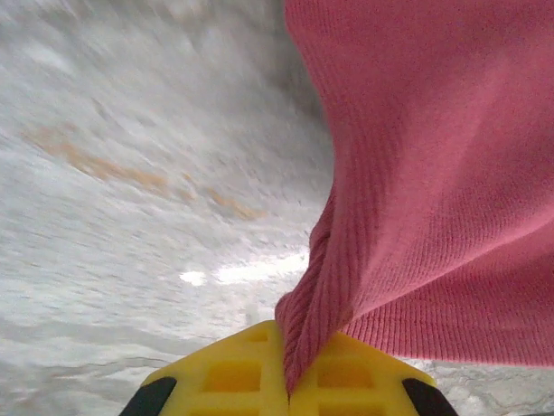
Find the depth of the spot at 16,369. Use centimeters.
It's roughly 21.0 centimeters from the lens.
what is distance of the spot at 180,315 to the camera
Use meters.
0.206 meters from the camera.
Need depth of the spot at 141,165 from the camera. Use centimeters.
The depth is 18.0 centimeters.
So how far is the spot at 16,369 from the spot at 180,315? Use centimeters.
Roughly 10.4 centimeters.
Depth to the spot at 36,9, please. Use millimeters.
I'd estimate 158 millimeters.
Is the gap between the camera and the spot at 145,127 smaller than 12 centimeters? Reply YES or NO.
NO
